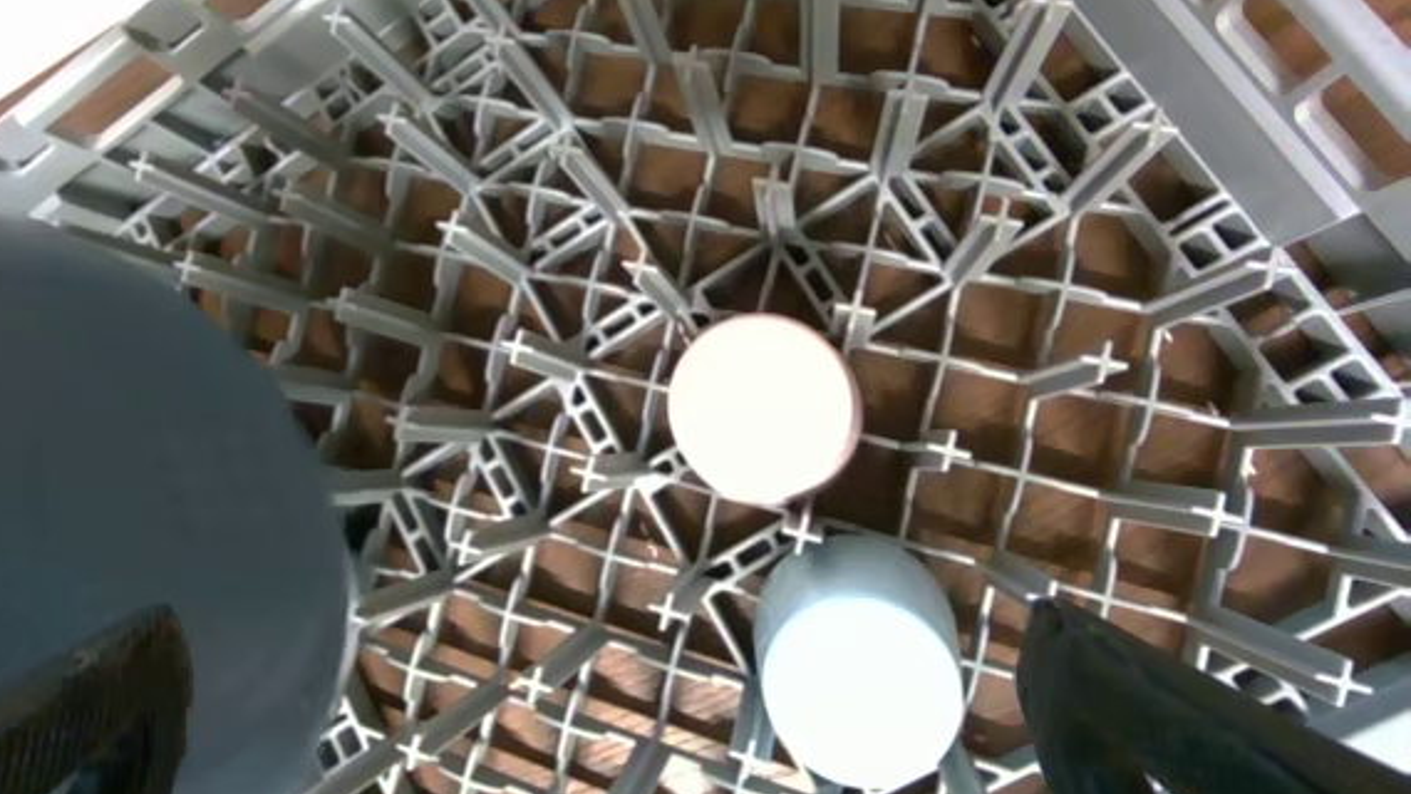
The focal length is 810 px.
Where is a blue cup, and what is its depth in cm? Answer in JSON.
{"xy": [864, 668], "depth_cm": 23.8}
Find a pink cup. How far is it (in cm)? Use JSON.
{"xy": [765, 405], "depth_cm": 25.3}
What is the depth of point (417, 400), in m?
0.385
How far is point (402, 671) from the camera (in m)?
0.381
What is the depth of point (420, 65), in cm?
40.1
